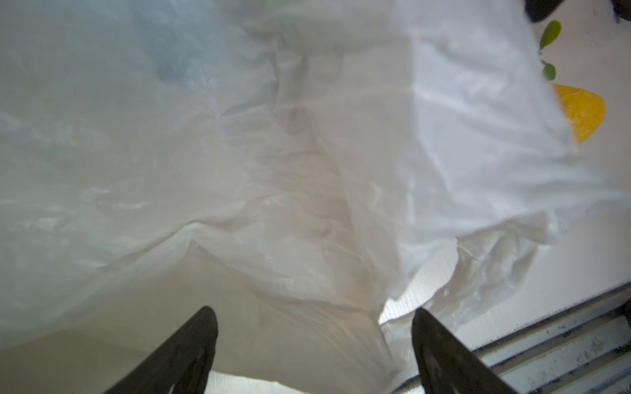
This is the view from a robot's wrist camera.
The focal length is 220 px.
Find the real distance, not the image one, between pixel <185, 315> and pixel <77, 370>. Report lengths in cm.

8.2 cm

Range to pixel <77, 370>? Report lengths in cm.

16.4 cm

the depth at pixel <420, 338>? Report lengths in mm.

88 mm

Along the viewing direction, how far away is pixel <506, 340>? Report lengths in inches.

8.1 in

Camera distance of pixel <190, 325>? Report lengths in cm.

8.0 cm

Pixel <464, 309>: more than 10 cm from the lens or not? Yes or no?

Yes

